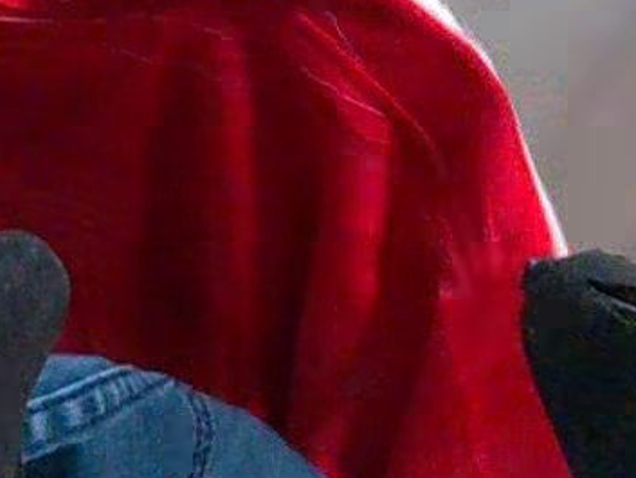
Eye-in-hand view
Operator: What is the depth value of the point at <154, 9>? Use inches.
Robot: 9.2
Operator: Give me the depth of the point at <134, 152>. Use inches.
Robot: 11.0
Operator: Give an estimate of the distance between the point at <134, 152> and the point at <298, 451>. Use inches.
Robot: 5.6
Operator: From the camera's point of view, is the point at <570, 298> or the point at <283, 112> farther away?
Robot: point at <283, 112>
